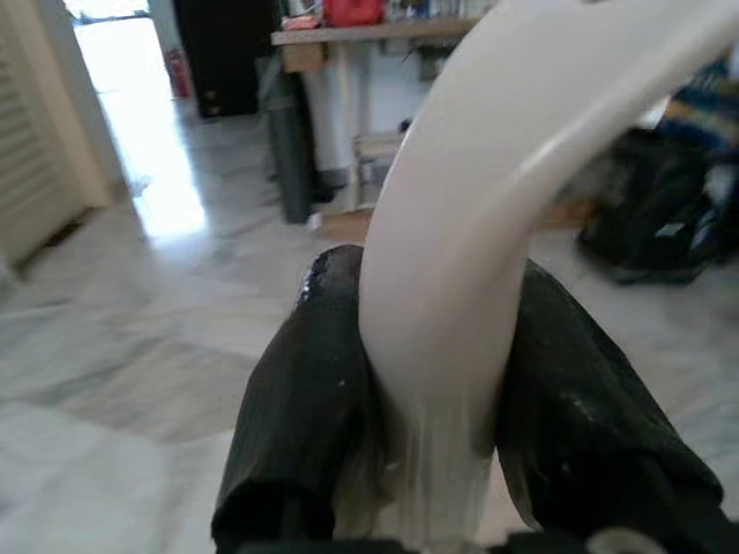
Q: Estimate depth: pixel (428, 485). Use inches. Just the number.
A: 2.8
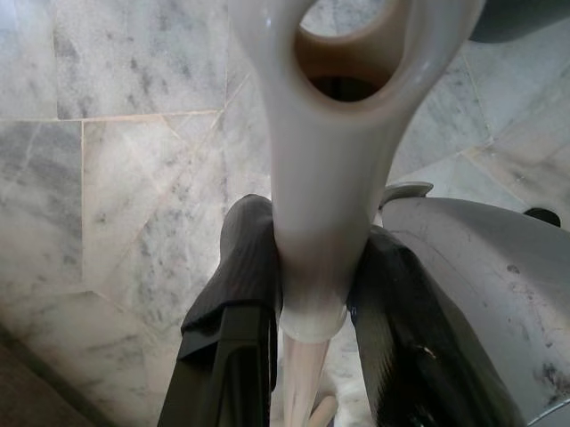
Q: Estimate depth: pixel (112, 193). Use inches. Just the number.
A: 27.2
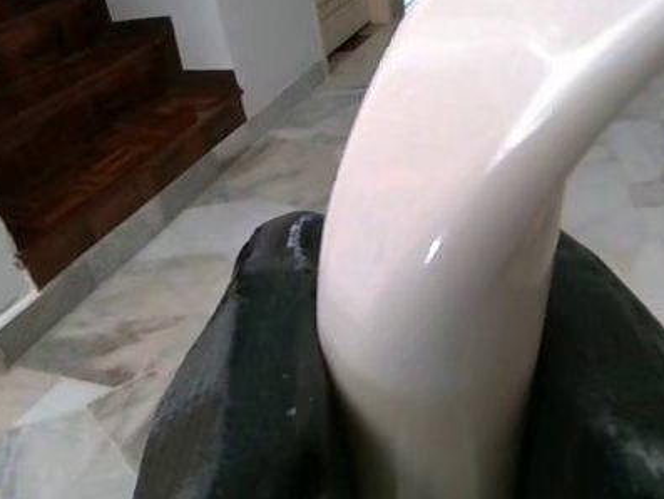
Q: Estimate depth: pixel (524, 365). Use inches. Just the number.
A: 2.4
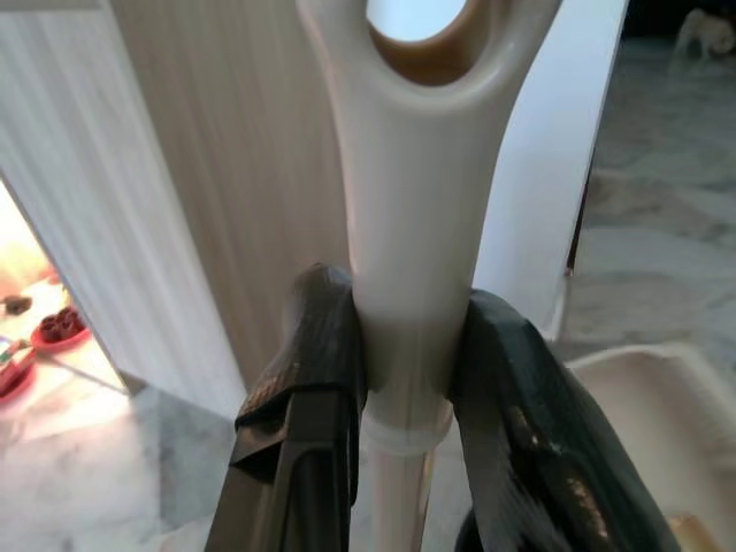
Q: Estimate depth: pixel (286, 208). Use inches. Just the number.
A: 32.0
